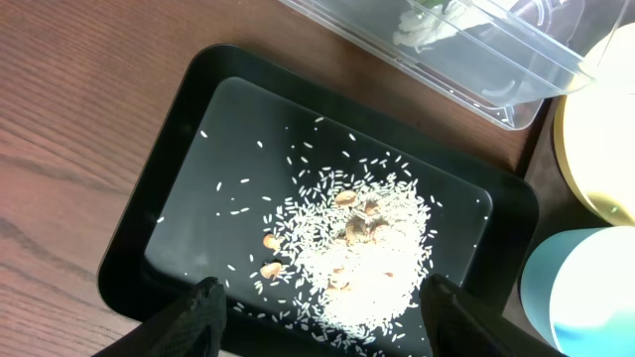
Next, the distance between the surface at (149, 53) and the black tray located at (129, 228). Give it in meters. 0.13 m
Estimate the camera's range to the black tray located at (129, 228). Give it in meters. 0.22 m
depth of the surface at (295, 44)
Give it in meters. 0.25 m
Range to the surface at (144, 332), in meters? 0.06 m
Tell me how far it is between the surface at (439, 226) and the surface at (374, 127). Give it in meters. 0.10 m
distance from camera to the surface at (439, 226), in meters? 0.27 m
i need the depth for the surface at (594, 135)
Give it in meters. 0.28 m
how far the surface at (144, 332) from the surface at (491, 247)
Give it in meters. 0.27 m
